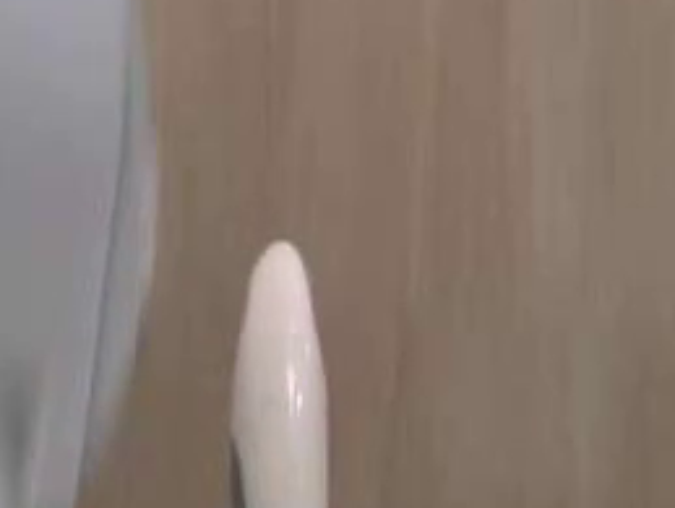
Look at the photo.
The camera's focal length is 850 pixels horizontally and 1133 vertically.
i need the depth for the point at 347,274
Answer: 18.9 inches.
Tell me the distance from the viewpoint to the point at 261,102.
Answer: 20.3 inches.
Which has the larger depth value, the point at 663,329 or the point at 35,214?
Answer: The point at 663,329.
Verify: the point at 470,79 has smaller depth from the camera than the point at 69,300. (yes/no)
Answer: No.
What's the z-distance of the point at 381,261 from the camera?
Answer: 18.5 inches.
